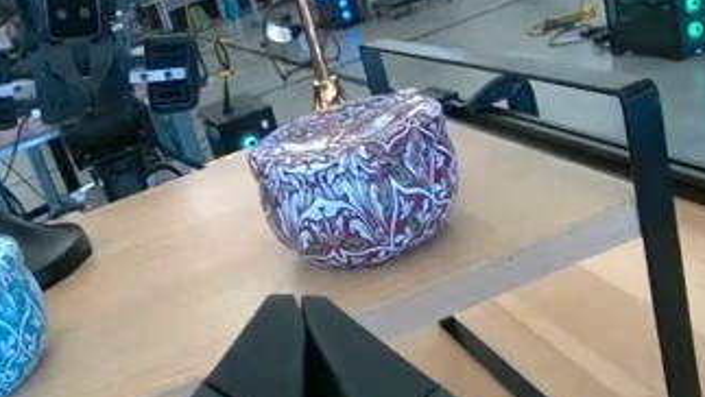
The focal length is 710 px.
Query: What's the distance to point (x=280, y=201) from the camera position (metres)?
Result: 0.210 m
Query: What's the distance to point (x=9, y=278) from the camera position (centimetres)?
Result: 19.2 cm
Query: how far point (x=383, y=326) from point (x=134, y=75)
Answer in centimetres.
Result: 44.9 cm
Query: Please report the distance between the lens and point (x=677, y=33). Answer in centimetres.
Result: 351.5 cm
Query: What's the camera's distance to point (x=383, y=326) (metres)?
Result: 0.195 m
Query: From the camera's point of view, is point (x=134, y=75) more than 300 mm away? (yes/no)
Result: yes
